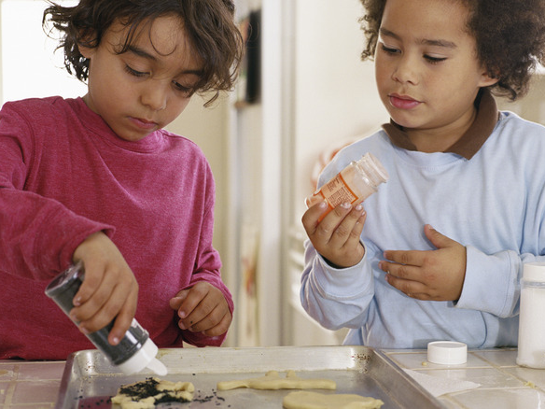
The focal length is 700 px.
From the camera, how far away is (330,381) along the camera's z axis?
0.84 m

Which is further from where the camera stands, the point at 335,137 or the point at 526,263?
the point at 335,137

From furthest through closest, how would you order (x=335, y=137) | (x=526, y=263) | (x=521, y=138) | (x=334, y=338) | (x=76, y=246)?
(x=335, y=137)
(x=334, y=338)
(x=521, y=138)
(x=526, y=263)
(x=76, y=246)

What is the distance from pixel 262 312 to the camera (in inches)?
111

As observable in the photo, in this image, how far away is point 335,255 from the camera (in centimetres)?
95

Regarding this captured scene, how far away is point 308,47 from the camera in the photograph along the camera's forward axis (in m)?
2.51

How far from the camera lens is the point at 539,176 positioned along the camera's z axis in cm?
101

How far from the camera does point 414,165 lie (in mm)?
1090

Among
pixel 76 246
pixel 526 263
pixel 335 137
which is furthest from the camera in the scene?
pixel 335 137

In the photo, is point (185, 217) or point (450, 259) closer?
point (450, 259)

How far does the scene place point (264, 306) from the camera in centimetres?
280

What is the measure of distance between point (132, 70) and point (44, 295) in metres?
0.36

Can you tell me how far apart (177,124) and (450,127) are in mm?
2689

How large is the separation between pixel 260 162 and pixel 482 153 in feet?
5.85

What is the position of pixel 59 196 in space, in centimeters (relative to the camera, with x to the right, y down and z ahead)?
(-33, -1, 109)

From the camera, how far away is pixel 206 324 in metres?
1.09

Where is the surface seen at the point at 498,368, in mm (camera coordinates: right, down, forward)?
(289, 209, 881)

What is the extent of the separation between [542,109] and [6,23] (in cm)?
274

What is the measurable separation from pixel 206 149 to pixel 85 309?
122 inches

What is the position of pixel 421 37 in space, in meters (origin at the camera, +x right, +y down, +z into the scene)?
(0.21, -0.24, 0.99)

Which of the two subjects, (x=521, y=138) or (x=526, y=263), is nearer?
(x=526, y=263)

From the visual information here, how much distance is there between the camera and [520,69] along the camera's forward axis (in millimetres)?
1136

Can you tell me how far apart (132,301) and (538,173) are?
63 cm
